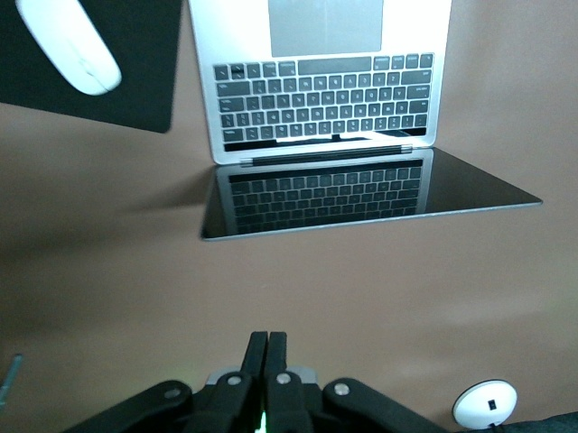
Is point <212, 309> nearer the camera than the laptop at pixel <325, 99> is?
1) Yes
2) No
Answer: 2
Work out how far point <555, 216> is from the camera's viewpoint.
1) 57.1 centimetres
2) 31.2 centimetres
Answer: 1
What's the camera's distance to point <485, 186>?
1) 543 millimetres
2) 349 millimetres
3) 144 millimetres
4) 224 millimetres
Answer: 2
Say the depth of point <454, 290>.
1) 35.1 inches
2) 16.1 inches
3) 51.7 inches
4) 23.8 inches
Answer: 4
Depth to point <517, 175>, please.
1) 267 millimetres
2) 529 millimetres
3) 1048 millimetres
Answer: 2
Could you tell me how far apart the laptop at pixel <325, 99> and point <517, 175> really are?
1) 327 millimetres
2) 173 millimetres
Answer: 1
